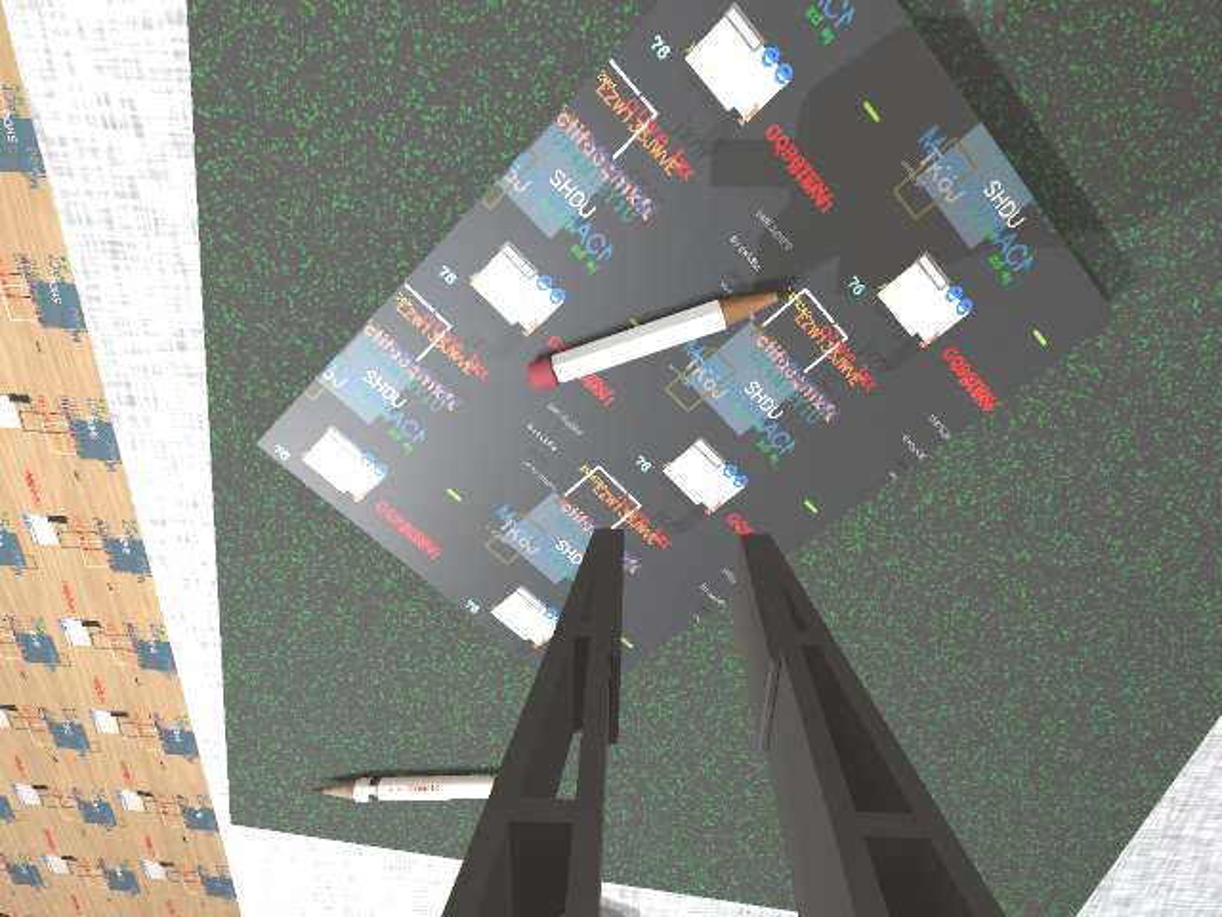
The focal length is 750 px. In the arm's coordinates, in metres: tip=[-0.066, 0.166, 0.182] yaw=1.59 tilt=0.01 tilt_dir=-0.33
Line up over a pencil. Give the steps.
Pencil: pixel (646, 339)
Going straight down, the gripper lands at: (660, 350)
Error right in the picture ≈ -0.005 m
Error up in the picture ≈ 0.004 m
Picture right, in the arm's axes = (cos(yaw), sin(yaw)) = (cos(1.59), sin(1.59)) = (-0.019, 1.000)
Picture up, in the arm's axes = (-sin(yaw), cos(yaw)) = (-1.000, -0.019)
Move = error right * picture right + error up * picture up = -0.005 * (-0.019, 1.000) + 0.004 * (-1.000, -0.019) = (-0.004, -0.005) m
New position = tip + move = (-0.066, 0.166) + (-0.004, -0.005) = (-0.070, 0.161) m
Distance to move = sqrt((-0.004)^2 + (-0.005)^2) = 0.006 m
Lined up before moving (within 0.02 m)? 0.006 < 0.02, so yes
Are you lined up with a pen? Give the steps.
Pen: pixel (413, 788)
Going straight down, the gripper lands at: (660, 350)
Error right in the picture ≈ -0.102 m
Error up in the picture ≈ -0.216 m
Picture right, in the arm's axes = (cos(yaw), sin(yaw)) = (cos(1.59), sin(1.59)) = (-0.019, 1.000)
Picture up, in the arm's axes = (-sin(yaw), cos(yaw)) = (-1.000, -0.019)
Move = error right * picture right + error up * picture up = -0.102 * (-0.019, 1.000) + (-0.216) * (-1.000, -0.019) = (0.218, -0.098) m
New position = tip + move = (-0.066, 0.166) + (0.218, -0.098) = (0.152, 0.068) m
Distance to move = sqrt(0.218^2 + (-0.098)^2) = 0.239 m
Lined up (within 0.02 m)? 0.239 >= 0.02, so no
